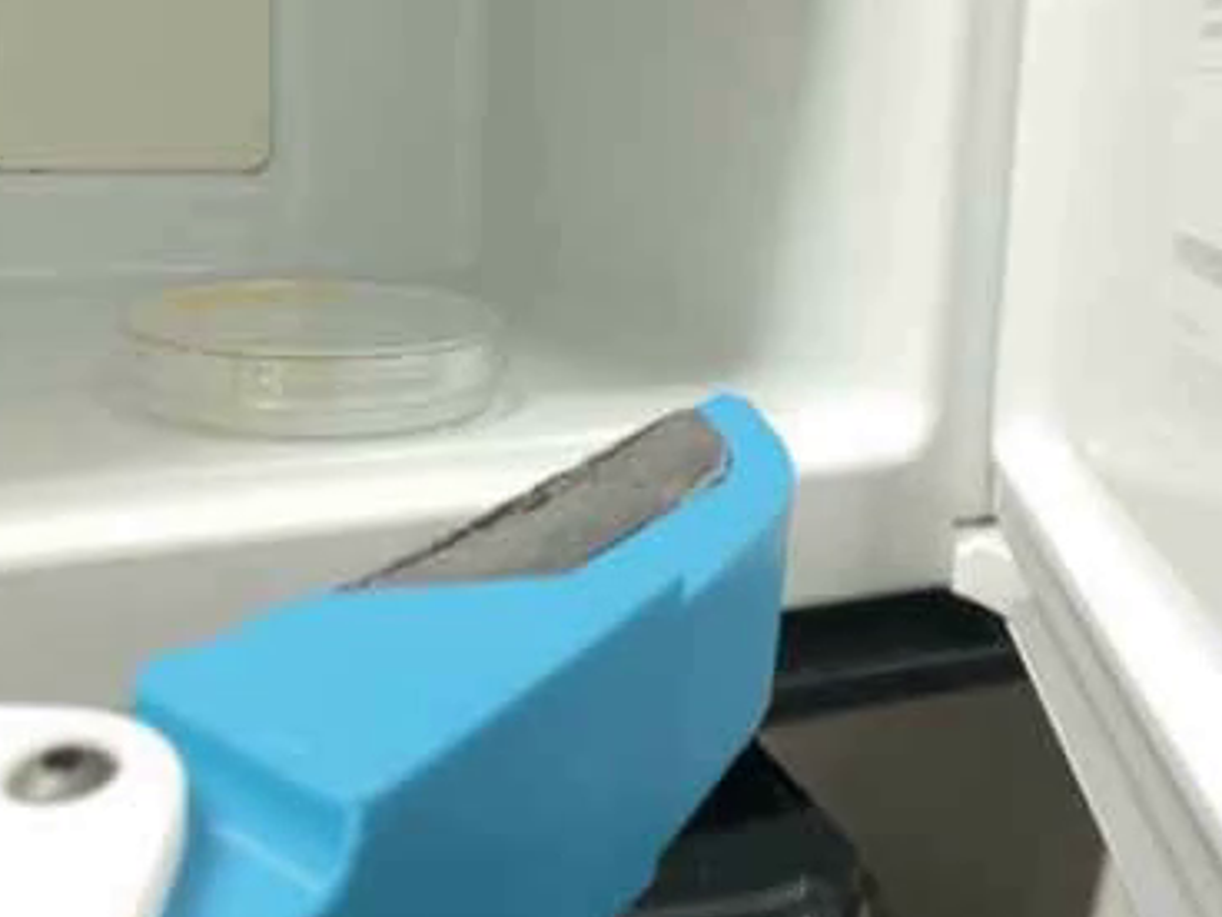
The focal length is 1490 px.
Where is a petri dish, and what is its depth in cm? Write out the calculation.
Position in the image: (317, 387)
Edges: (134, 357), (499, 357)
Span in pixels = 499 - 134 = 365 px
Real span ≈ 8.3 cm
Depth = focal length × real span / span in pixels = 1490 × 8.3 / 365 = 33.9 cm
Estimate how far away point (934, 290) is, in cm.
33.6
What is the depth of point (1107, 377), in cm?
30.1
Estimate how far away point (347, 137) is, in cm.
53.6
